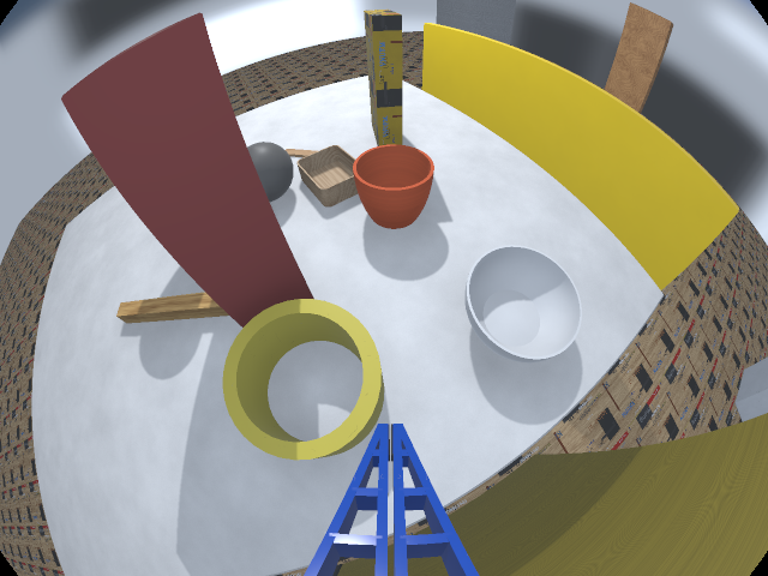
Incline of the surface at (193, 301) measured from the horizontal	0°
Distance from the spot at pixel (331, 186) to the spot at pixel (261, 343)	164mm
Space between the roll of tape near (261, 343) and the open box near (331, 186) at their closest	132mm
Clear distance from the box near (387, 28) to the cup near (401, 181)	72mm
